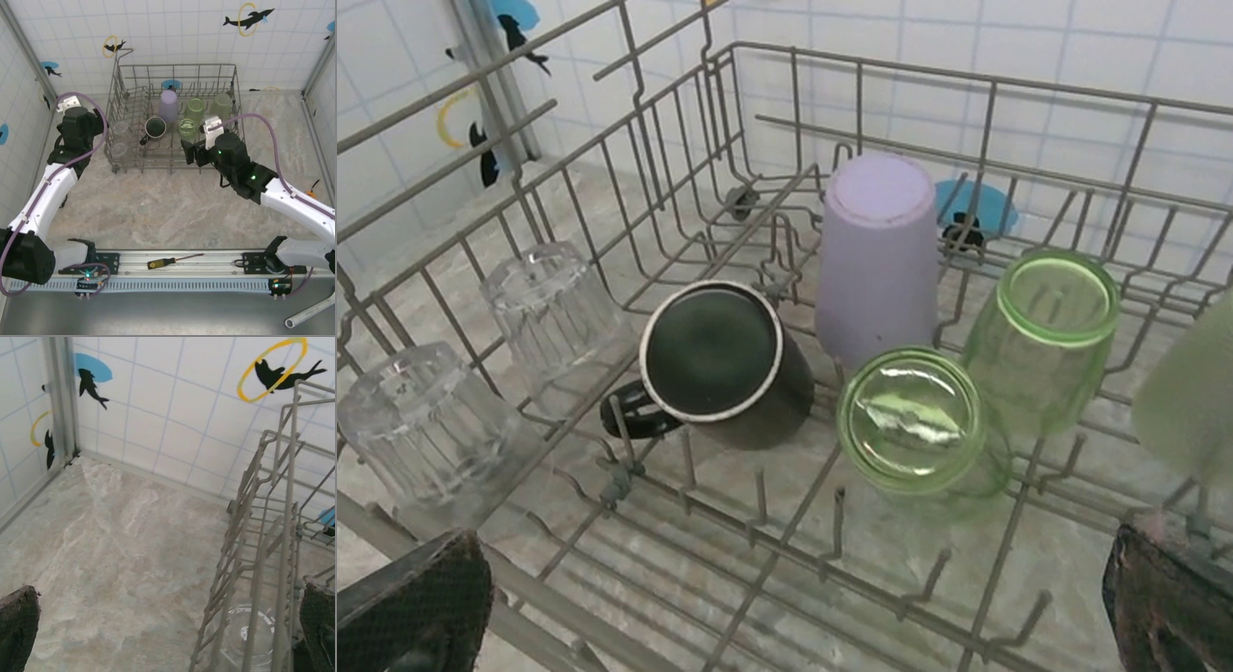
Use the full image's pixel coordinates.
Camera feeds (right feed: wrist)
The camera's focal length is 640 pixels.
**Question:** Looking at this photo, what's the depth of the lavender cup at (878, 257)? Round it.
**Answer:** 35 cm

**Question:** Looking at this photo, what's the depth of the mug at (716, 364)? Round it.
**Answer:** 34 cm

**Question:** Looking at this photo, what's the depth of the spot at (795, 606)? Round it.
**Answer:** 36 cm

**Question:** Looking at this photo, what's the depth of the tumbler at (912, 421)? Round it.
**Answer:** 26 cm

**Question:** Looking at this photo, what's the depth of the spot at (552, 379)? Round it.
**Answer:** 41 cm

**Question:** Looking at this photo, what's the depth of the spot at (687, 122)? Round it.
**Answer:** 68 cm

